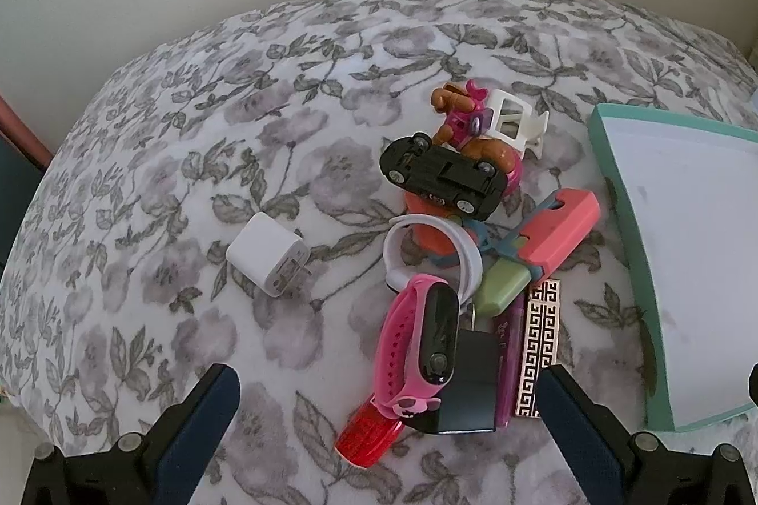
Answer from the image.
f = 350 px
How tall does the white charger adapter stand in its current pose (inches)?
1.0
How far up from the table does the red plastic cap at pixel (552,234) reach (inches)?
1.3
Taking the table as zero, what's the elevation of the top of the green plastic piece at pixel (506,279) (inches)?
1.1
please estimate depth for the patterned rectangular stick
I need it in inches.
7.0
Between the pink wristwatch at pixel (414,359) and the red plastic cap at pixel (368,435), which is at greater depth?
red plastic cap
